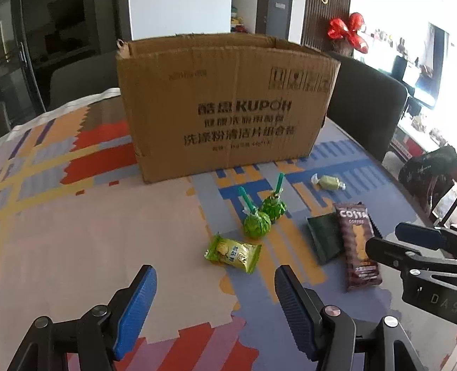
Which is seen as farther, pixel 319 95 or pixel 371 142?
pixel 371 142

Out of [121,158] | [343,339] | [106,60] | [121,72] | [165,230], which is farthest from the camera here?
[106,60]

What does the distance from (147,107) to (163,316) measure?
0.586 ft

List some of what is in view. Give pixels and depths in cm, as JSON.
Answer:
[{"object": "yellow-green snack pouch", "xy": [233, 253], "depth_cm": 17.3}, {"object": "pale green wrapped candy", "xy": [327, 182], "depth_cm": 25.5}, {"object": "open cardboard box", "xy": [224, 104], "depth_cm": 20.0}]

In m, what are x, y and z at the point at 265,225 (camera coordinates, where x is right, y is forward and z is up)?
(0.033, 0.192, -0.036)

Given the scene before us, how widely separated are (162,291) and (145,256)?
3.9 centimetres

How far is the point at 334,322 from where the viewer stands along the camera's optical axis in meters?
0.06

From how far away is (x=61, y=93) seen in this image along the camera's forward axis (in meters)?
0.52

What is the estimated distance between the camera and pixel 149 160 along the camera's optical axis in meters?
0.22

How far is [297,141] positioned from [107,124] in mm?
336

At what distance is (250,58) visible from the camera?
17.2cm

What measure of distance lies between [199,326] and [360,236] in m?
0.17

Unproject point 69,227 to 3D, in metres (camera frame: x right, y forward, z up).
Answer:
(-0.179, 0.194, -0.042)

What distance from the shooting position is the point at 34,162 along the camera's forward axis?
28.0 cm

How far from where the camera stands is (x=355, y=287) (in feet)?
0.54

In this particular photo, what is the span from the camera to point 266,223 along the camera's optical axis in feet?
0.63

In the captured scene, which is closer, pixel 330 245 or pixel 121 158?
pixel 330 245

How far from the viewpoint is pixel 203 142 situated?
22.8 centimetres
